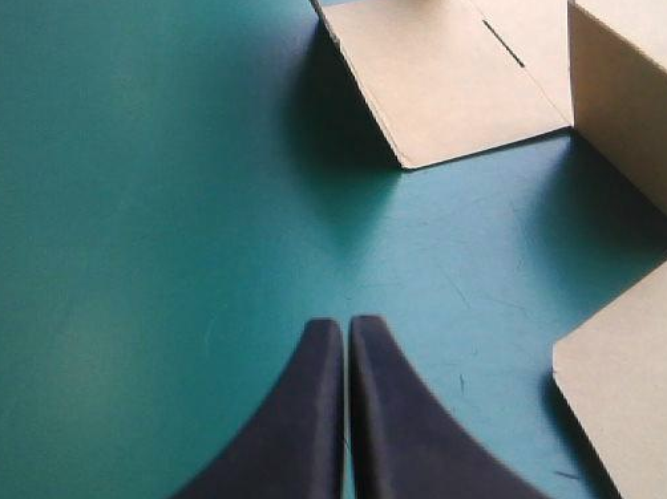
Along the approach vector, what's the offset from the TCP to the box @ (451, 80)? roughly 323 millimeters
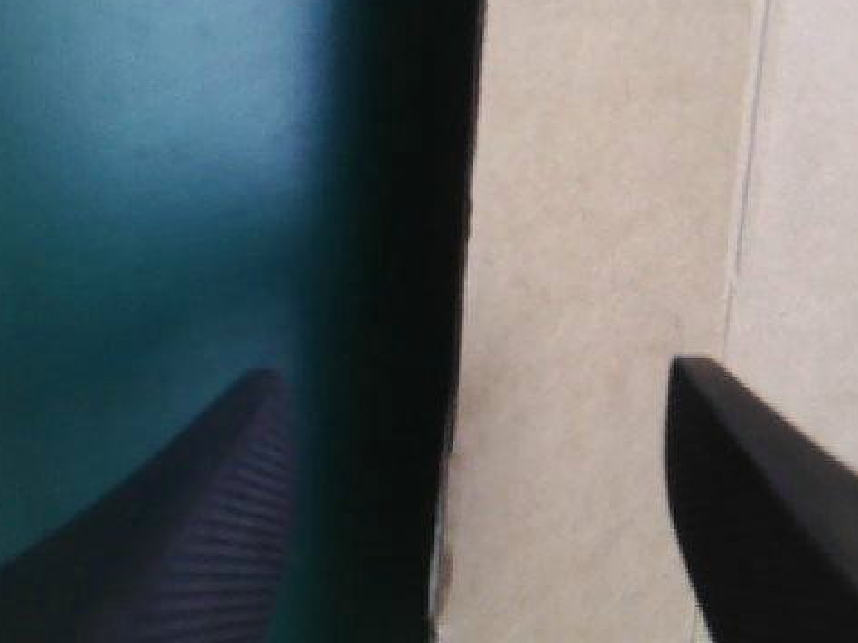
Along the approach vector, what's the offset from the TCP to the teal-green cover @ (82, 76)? roughly 43 millimeters
